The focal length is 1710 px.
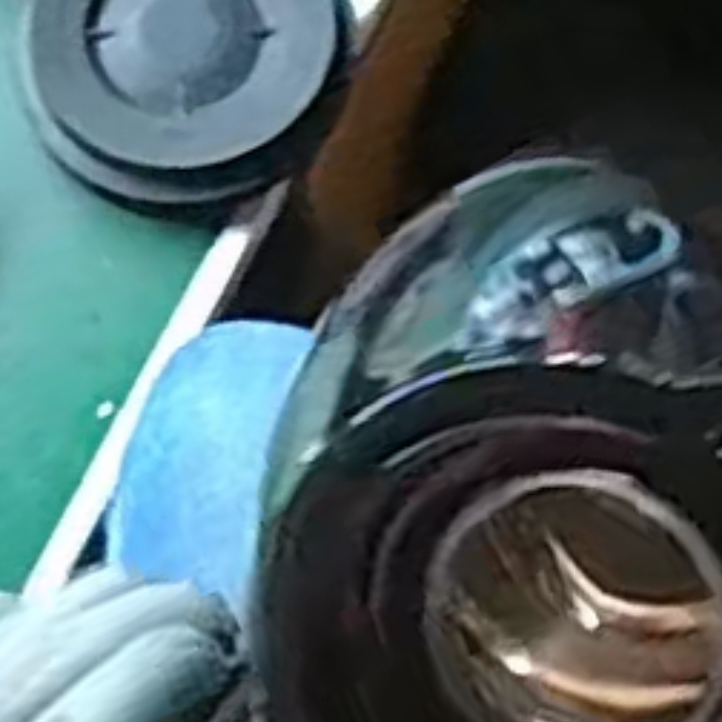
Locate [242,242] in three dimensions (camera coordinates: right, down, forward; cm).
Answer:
(-4.3, -4.3, 61.6)

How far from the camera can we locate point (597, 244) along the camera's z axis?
0.323 m

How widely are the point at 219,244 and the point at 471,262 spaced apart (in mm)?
303

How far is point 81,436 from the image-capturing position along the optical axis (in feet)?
1.964

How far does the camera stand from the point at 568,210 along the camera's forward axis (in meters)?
0.331

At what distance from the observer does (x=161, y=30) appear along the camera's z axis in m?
0.602

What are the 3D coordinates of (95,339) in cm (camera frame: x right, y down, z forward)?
(-9.4, -0.8, 60.7)

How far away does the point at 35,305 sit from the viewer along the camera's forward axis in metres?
0.608

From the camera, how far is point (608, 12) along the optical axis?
928 millimetres

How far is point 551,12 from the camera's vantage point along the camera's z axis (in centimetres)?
92.2

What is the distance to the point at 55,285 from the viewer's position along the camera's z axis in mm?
609

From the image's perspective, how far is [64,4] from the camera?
603 millimetres

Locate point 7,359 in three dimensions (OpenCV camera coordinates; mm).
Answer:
(-125, -1, 605)
